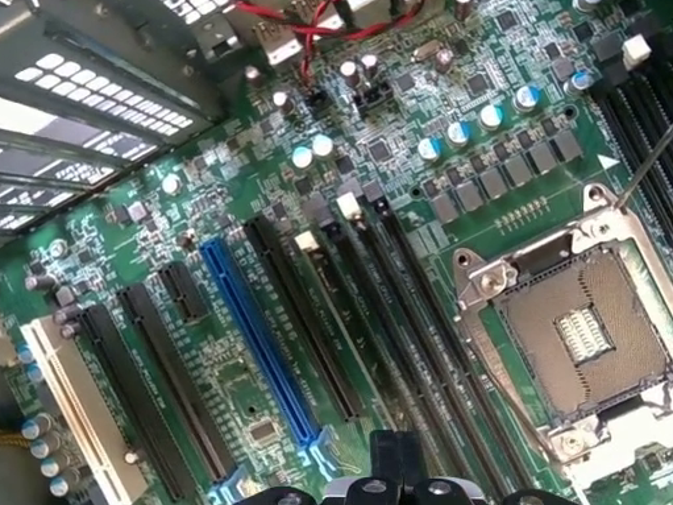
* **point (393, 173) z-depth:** 21 cm.
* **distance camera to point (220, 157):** 22 cm.
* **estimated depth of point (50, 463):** 22 cm.
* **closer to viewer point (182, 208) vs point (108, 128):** Point (108, 128).
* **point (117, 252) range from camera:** 23 cm.
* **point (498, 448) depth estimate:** 21 cm.
